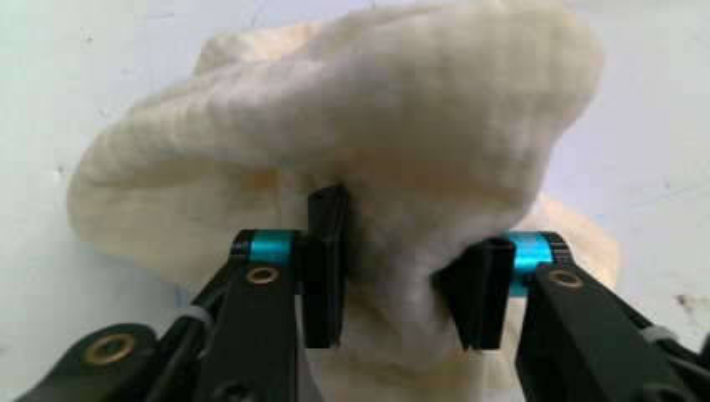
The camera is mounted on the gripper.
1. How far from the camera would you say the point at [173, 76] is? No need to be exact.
The depth is 16 centimetres.
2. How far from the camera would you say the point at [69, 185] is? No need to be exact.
The depth is 11 centimetres.
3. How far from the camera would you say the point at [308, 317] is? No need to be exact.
The depth is 8 centimetres.
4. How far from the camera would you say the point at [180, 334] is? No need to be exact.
The depth is 6 centimetres.
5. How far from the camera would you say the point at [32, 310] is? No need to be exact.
The depth is 10 centimetres.
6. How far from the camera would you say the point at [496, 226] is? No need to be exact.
The depth is 8 centimetres.
